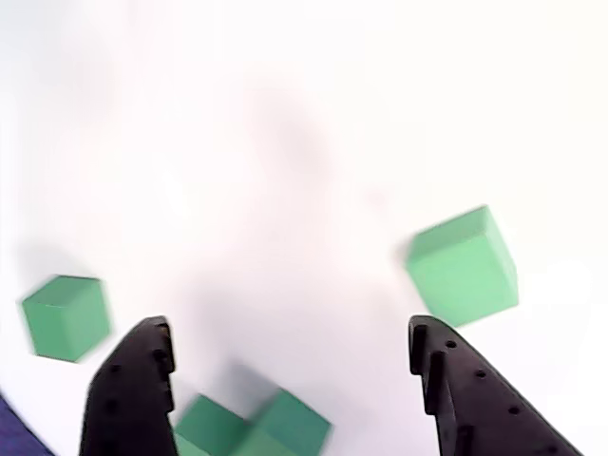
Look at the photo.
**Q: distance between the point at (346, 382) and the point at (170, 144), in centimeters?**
9.4 cm

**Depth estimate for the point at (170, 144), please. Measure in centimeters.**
15.4 cm

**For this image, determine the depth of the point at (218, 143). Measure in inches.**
5.8 in

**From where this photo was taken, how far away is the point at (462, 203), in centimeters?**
13.4 cm

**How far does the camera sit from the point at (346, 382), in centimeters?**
16.4 cm

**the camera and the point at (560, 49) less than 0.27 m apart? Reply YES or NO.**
YES

